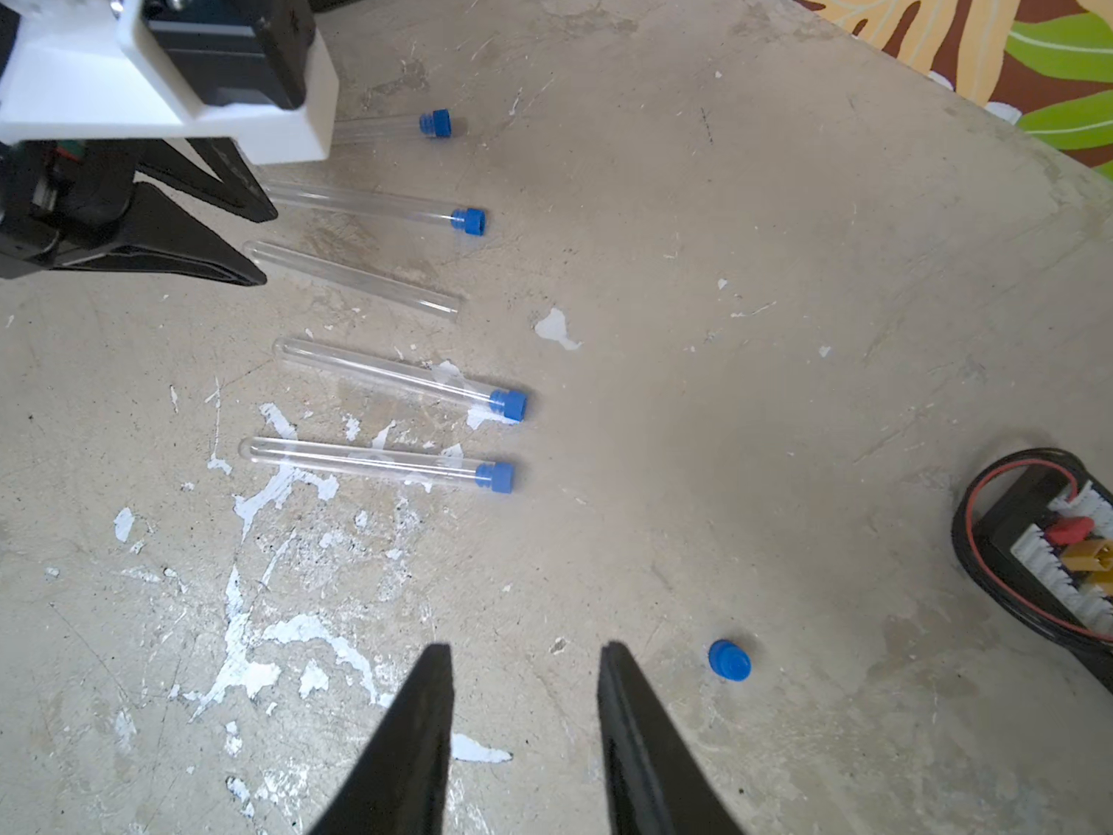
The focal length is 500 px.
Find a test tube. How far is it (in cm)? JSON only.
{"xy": [311, 455], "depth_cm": 29.2}
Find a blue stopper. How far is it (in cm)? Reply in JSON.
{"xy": [728, 661], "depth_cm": 24.1}
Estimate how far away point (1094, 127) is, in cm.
33.5
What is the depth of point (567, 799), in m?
0.239
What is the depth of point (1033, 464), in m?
0.255
